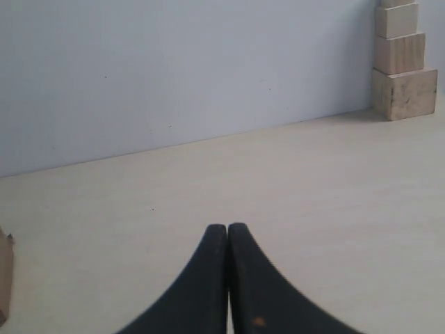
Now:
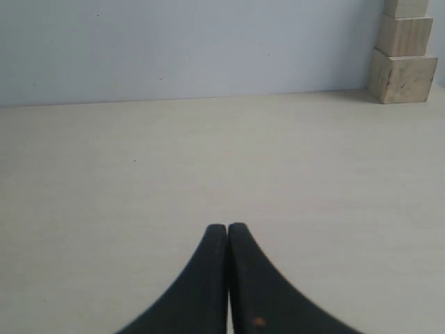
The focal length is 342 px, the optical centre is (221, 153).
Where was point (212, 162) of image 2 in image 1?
[228, 201]
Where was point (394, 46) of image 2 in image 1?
[391, 64]
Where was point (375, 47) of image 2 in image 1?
[373, 68]
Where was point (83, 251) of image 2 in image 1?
[111, 307]
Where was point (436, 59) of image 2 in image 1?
[436, 71]
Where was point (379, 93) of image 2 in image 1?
[385, 111]
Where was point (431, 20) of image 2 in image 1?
[423, 35]
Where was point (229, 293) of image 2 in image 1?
on the gripper
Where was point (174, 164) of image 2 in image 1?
[191, 208]
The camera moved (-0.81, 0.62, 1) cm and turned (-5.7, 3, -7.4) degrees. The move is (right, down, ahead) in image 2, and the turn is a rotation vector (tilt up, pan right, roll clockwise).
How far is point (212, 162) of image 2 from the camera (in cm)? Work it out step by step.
Match in image 1: (228, 201)
Lens distortion: small
Corrected for the turn = (228, 201) rotated by (5.7, -3, 7.4) degrees = (206, 166)
Parallax in x = 206 - 212 = -6 px, too small to triangulate
Depth by eye ~ 47.4 cm
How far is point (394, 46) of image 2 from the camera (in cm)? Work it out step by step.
Match in image 1: (391, 64)
Lens distortion: small
Corrected for the turn = (391, 64) rotated by (5.7, -3, 7.4) degrees = (386, 51)
Parallax in x = 386 - 394 = -8 px, too small to triangulate
Depth by eye ~ 55.8 cm
